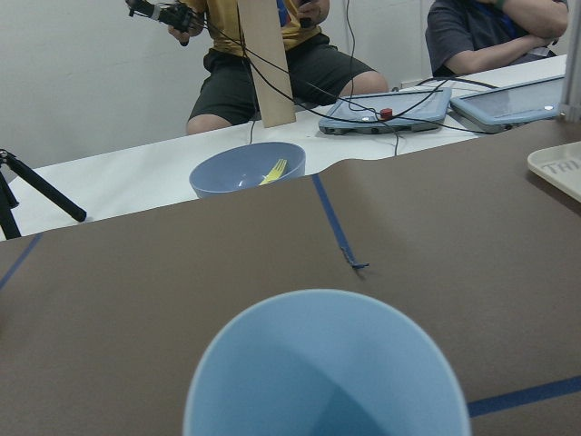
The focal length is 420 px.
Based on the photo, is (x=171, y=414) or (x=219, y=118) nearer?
(x=171, y=414)

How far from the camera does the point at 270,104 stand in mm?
1122

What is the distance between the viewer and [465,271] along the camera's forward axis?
14.74 inches

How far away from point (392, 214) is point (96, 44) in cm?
209.6

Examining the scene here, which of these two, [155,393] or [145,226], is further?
[145,226]

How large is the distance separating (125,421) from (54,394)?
78 mm

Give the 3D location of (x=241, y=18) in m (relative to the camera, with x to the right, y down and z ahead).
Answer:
(-0.122, -0.493, 1.030)

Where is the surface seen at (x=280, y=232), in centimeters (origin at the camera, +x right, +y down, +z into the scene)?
(-1.1, 1.3, 48.4)

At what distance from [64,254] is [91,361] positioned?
0.221 metres

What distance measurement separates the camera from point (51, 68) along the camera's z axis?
6.824 ft

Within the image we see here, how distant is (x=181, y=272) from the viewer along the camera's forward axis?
45.2cm

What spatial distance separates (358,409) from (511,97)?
94.0 cm

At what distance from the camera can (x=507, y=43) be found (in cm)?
143.9

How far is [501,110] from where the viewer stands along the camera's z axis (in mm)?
880

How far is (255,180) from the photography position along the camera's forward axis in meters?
0.758

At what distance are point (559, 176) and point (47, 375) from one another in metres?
0.552

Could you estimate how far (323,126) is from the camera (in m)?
1.013

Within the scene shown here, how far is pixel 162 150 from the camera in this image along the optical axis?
1.147m

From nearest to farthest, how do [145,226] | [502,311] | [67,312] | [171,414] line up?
[171,414], [502,311], [67,312], [145,226]

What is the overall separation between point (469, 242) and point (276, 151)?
1.415 feet

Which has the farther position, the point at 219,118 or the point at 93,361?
the point at 219,118

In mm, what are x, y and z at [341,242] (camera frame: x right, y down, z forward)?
(54, 23, 446)

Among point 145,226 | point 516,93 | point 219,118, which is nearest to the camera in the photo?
point 145,226
